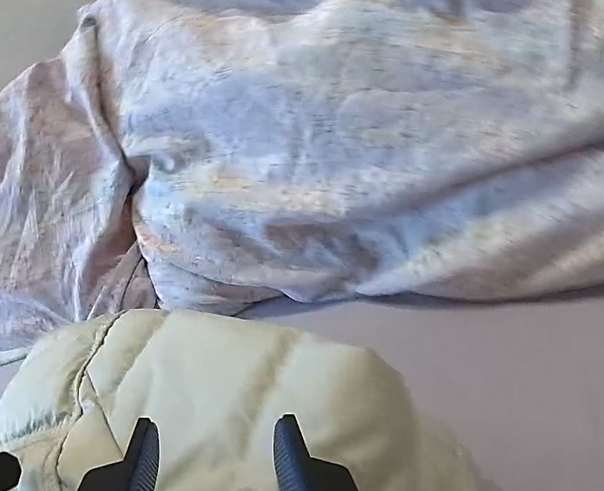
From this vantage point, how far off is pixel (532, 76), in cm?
I'd estimate 31.6 cm.
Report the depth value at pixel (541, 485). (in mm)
Roughly 239 mm from the viewpoint.
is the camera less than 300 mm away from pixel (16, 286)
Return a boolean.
false
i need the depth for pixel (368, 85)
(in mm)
It's roughly 328 mm from the lens.
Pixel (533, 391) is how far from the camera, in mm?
Roughly 300 mm.
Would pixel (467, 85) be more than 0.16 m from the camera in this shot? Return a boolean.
true
